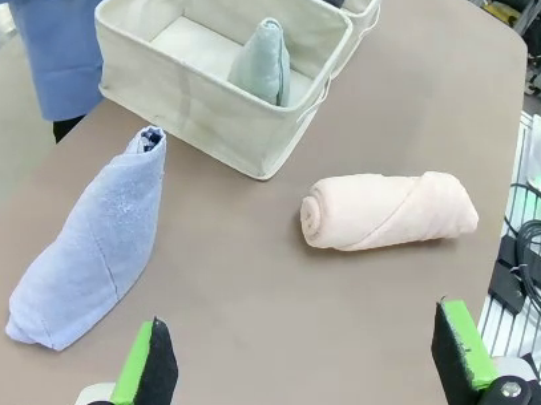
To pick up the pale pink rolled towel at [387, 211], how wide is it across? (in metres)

0.085 m

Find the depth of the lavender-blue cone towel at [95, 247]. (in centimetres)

42.2 cm

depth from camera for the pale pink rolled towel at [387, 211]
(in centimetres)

55.5 cm

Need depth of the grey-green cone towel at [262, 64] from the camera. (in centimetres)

55.8 cm

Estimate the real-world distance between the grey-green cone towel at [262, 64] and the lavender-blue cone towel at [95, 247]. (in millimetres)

288 mm

